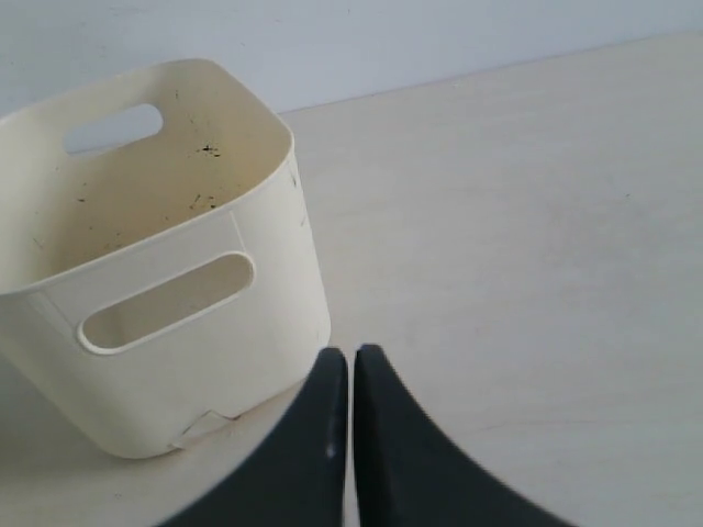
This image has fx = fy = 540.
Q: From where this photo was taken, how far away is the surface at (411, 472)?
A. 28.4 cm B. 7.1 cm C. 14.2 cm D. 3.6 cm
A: B.
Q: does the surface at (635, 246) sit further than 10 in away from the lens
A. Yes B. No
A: A.
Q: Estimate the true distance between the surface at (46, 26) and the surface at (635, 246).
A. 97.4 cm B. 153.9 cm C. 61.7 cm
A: C.
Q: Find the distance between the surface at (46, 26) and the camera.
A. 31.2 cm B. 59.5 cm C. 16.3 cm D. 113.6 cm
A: B.
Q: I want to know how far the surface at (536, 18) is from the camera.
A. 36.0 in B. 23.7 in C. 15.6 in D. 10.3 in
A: B.
